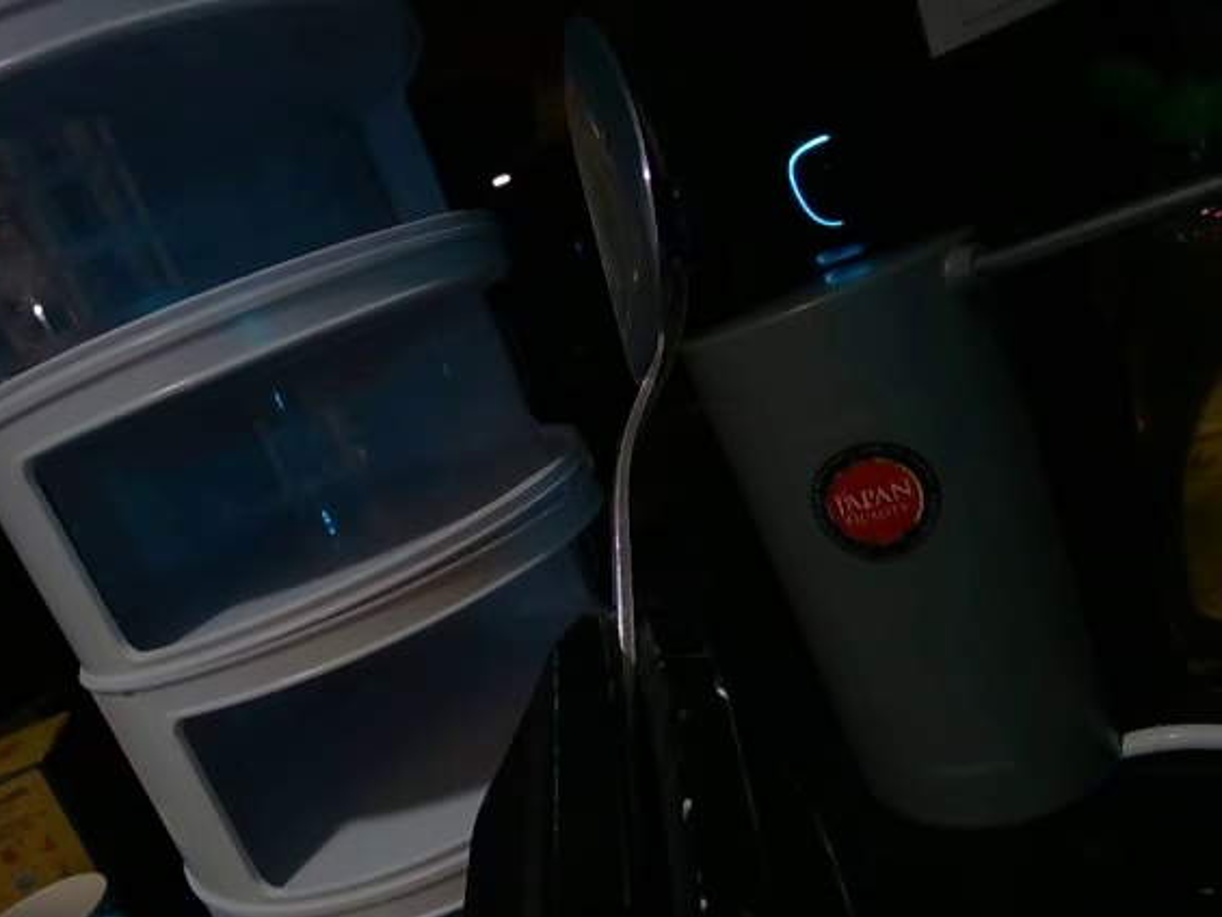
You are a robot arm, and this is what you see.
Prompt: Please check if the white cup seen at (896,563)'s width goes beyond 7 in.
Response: Nope.

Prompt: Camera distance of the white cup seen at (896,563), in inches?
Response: 13.6

